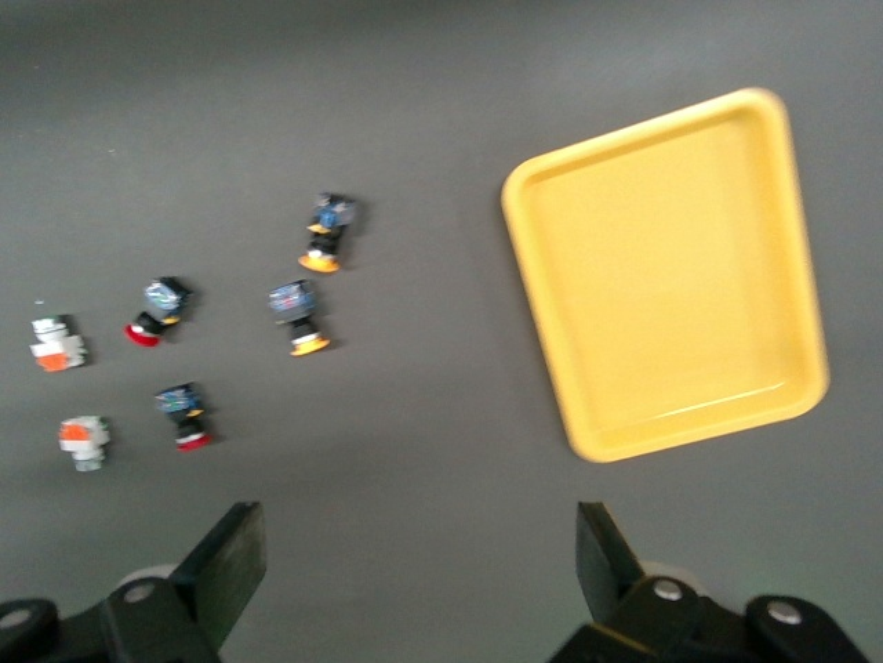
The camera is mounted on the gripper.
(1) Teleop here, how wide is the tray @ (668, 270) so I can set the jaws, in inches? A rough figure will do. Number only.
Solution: 11
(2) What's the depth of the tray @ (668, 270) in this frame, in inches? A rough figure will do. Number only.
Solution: 22
